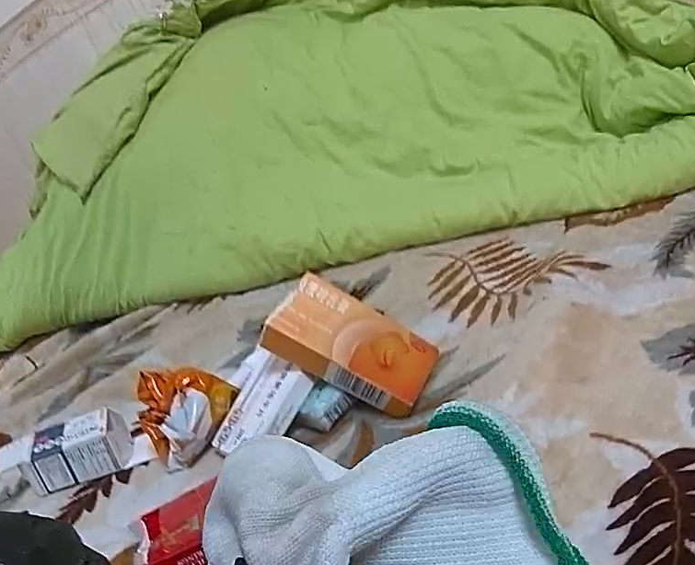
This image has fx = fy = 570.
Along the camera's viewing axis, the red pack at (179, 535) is 27.6 centimeters out.
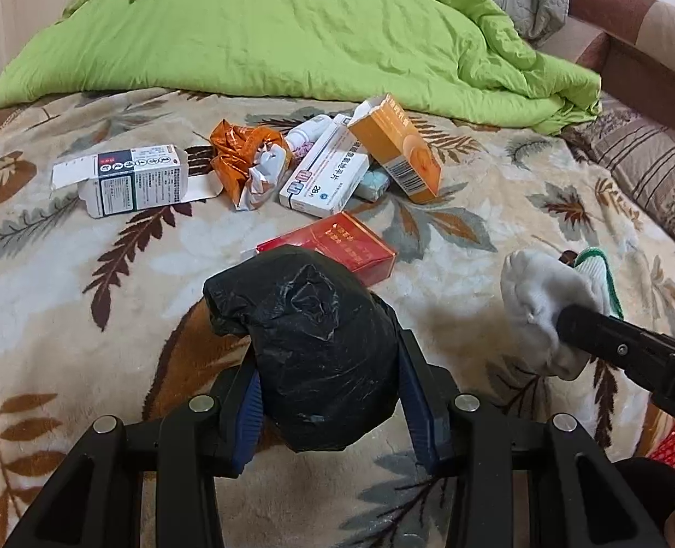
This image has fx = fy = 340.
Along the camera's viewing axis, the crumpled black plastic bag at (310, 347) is 9.3 centimeters out.
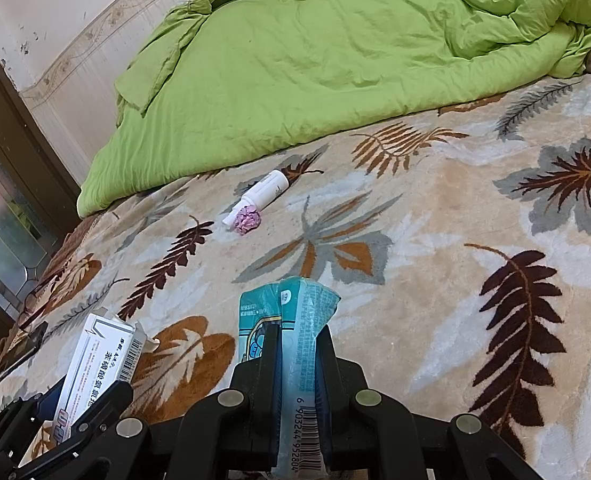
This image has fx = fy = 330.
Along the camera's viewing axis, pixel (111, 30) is 79.1 centimeters out.
